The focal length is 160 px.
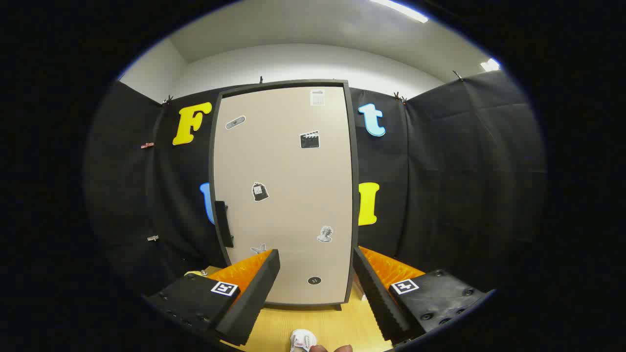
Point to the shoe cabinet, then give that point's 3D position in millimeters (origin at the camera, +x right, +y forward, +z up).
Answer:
(286, 196), at (-72, 365, -37)

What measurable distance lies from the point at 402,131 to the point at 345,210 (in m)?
0.84

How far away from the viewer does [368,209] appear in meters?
0.91

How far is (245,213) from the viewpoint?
0.36 m

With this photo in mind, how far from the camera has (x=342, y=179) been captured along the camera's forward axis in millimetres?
366

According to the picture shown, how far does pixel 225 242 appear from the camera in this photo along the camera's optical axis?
0.36 meters

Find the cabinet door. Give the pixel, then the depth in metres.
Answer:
[288, 161], 0.361 metres

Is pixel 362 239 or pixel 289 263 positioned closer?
pixel 289 263

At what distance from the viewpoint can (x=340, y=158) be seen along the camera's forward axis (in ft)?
1.19

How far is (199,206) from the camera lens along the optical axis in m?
0.73

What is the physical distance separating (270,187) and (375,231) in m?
0.82

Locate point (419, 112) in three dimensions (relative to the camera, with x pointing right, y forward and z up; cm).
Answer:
(67.8, 80.4, 52.9)

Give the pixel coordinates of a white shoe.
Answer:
(302, 339)

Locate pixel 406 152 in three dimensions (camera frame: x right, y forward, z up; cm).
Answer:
(57.0, 90.3, 21.9)

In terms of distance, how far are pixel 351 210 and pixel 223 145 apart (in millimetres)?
375

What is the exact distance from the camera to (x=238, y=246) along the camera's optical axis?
368 mm

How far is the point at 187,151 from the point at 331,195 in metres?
0.91

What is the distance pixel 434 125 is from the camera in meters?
0.72

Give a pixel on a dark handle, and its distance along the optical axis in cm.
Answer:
[223,224], 35.7 cm

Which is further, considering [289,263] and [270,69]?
[270,69]

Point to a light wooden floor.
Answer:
[337, 325]

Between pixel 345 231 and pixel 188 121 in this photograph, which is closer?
pixel 345 231
